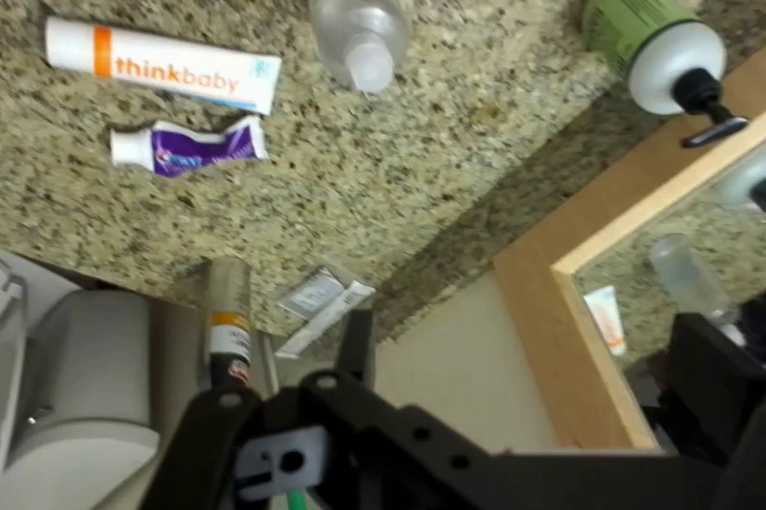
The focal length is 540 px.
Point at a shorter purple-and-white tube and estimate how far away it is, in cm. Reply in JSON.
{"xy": [195, 147], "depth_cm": 47.6}
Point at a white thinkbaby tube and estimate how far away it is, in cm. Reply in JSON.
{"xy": [165, 68], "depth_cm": 41.6}
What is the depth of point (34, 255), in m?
0.56
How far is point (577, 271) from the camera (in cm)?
51.7
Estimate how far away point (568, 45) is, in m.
0.49
